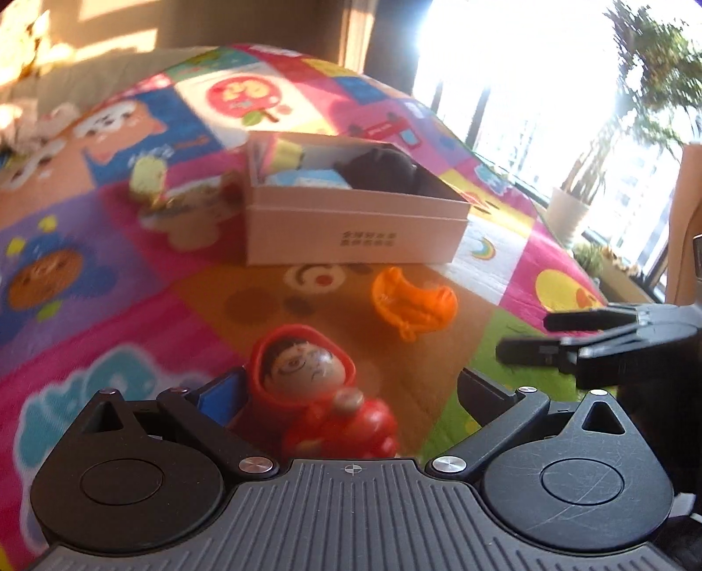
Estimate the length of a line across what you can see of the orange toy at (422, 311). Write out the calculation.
True span: about 6.0 cm
Opposite edges: (371, 292), (450, 322)
Apparent span = sqrt((450 - 371)^2 + (322 - 292)^2) = 85 px
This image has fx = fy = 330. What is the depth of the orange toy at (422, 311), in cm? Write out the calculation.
Depth = focal length * true span / apparent span = 330 * 6.0 / 85 = 23.3 cm
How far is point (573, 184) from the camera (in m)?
1.562
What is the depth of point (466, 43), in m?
2.374
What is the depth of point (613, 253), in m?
1.617
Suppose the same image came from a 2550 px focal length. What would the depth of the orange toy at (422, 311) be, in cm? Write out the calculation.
Depth = focal length * true span / apparent span = 2550 * 6.0 / 85 = 180.0 cm
